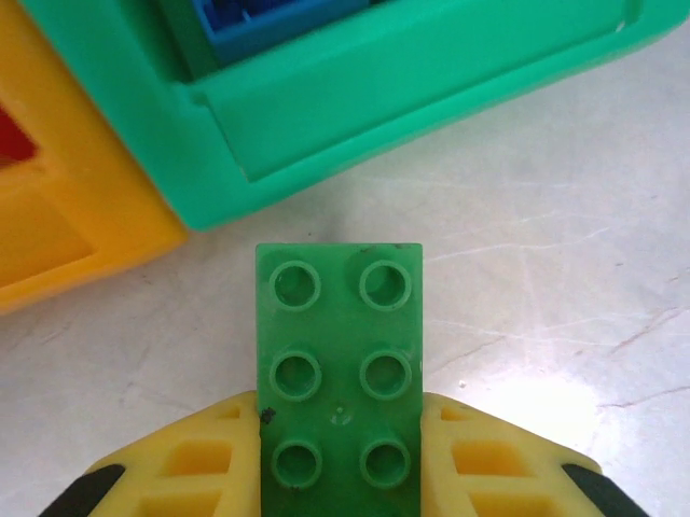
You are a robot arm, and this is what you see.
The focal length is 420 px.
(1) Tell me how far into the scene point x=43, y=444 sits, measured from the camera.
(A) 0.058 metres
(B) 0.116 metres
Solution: (B)
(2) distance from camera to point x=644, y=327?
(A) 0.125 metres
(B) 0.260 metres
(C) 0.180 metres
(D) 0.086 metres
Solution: (A)
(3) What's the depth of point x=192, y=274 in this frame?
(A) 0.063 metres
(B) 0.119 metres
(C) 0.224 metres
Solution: (B)
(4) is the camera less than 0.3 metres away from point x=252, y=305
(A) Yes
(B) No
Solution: (A)
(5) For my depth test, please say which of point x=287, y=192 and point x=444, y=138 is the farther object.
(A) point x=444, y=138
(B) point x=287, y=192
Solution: (A)
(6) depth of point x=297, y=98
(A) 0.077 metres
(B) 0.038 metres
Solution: (A)
